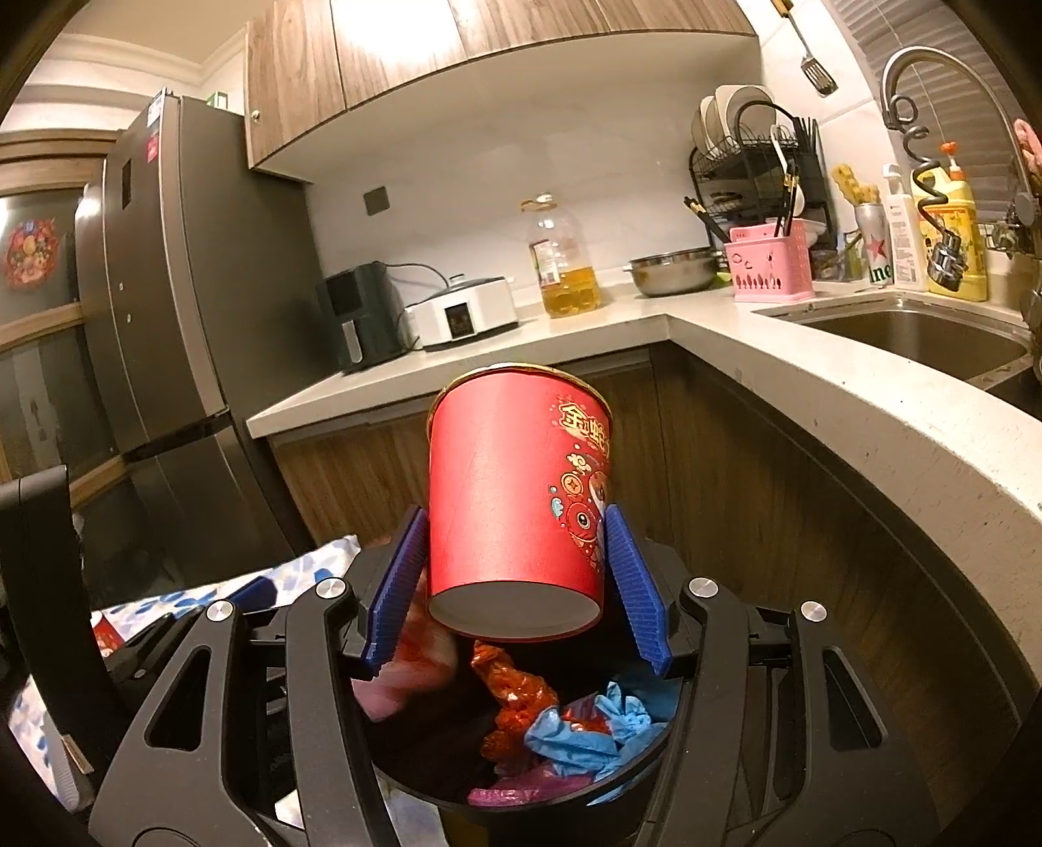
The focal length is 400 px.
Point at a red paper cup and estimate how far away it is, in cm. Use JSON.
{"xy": [519, 436], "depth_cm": 12.0}
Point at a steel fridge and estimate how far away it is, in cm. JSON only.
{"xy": [197, 260], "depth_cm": 67.9}
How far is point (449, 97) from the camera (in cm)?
85.7
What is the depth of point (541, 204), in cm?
93.4
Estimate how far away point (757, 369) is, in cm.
31.2
